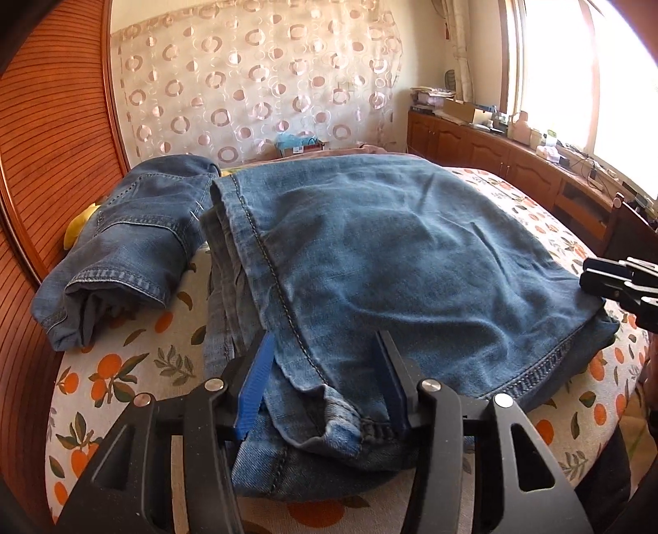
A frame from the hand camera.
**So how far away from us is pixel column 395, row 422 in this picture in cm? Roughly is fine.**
The depth of pixel column 395, row 422 is 7 centimeters.

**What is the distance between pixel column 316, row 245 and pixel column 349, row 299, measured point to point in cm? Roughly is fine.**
Straight-line distance, pixel column 316, row 245 to pixel column 349, row 299: 4 centimeters.

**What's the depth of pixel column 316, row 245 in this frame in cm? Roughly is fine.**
By my estimate, pixel column 316, row 245 is 14 centimeters from the camera.

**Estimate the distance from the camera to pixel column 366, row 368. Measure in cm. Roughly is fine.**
The camera is separated from pixel column 366, row 368 by 10 centimeters.

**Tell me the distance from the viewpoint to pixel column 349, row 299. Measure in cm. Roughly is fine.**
Measured from the camera, pixel column 349, row 299 is 12 centimeters away.

